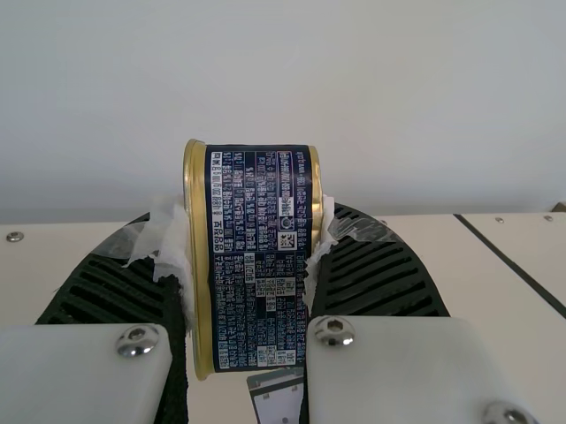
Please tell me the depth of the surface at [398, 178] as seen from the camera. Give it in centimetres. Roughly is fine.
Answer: The camera sees the surface at [398, 178] at a depth of 57 centimetres.
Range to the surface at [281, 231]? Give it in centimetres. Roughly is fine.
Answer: The z-distance from the camera to the surface at [281, 231] is 11 centimetres.
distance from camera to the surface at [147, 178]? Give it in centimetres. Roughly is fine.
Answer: In this image, the depth of the surface at [147, 178] is roughly 42 centimetres.
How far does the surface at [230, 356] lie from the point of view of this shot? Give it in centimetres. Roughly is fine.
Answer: The z-distance from the camera to the surface at [230, 356] is 12 centimetres.
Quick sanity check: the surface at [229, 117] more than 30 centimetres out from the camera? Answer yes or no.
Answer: yes
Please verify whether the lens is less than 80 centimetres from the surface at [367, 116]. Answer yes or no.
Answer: yes
